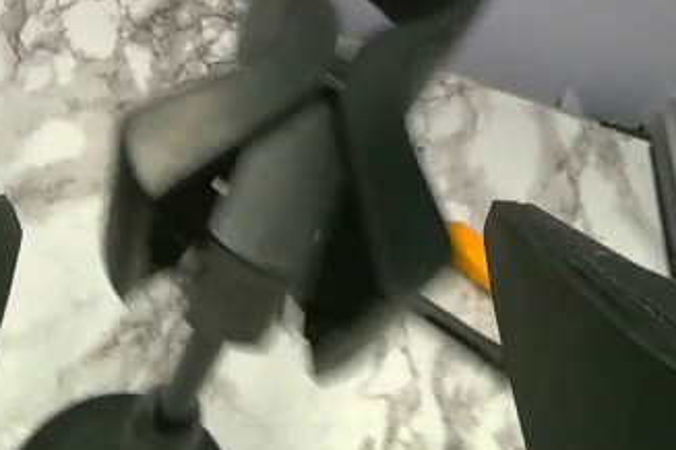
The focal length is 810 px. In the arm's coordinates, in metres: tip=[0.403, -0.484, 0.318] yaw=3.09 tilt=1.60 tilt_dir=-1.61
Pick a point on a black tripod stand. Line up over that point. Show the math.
Black tripod stand: at (269, 176)
Going straight down, the gripper lands at: (256, 225)
Gap right in the picture ≈ -0.005 m
Gap up in the picture ≈ -0.009 m, ignoring height (the point only appears above the landing spot because of the viewpoint)
Picture right, in the arm's axes = (cos(yaw), sin(yaw)) = (cos(3.09), sin(3.09)) = (-0.999, 0.052)
Picture up, in the arm's axes = (-sin(yaw), cos(yaw)) = (-0.052, -0.999)
Move = gap right × picture right + gap up × picture up = -0.005 × (-0.999, 0.052) + (-0.009) × (-0.052, -0.999) = (0.005, 0.009) m
Target = tip + move = (0.403, -0.484) + (0.005, 0.009) = (0.408, -0.475) m
Length of the move = √(0.005² + 0.009²) = 0.010 m
Lined up to begin with (within 0.02 m)? 0.010 < 0.02, so yes
